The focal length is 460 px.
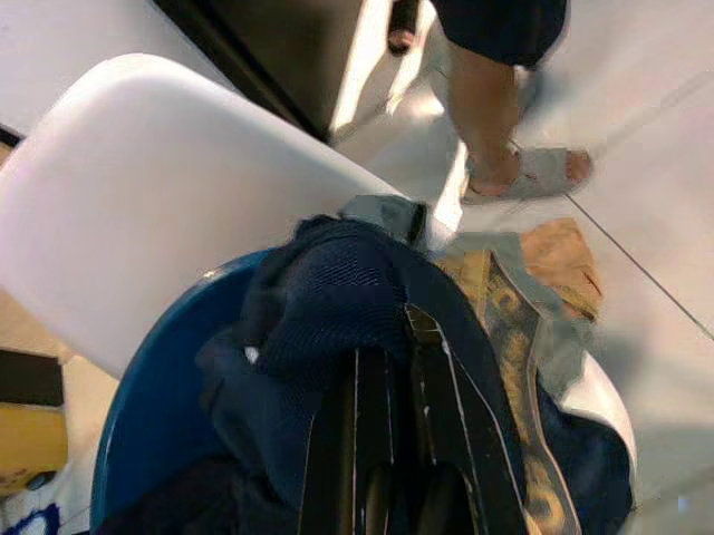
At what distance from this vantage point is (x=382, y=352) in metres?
0.090

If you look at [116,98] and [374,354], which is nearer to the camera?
[374,354]

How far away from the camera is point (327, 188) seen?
17.06 inches

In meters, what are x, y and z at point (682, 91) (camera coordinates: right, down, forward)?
(0.656, -0.355, 0.919)

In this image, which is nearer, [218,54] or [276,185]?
[276,185]

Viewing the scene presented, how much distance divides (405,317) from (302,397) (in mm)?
29

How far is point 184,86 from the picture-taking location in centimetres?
36.6

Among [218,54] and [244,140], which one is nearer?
[244,140]

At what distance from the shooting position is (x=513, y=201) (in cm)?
101.8

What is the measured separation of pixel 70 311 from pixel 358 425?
0.428m

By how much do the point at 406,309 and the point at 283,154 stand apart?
333mm

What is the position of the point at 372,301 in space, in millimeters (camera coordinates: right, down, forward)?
(3, 8, 101)

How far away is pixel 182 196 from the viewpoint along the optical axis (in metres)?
0.402

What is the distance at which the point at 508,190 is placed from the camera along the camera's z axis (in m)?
1.036

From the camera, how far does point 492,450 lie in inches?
2.73

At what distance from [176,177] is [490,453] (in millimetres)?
386

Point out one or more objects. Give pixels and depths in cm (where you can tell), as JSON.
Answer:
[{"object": "dark blue garment", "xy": [328, 312], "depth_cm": 9.9}, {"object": "blue basin", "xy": [145, 391]}]

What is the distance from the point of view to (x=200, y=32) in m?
0.844
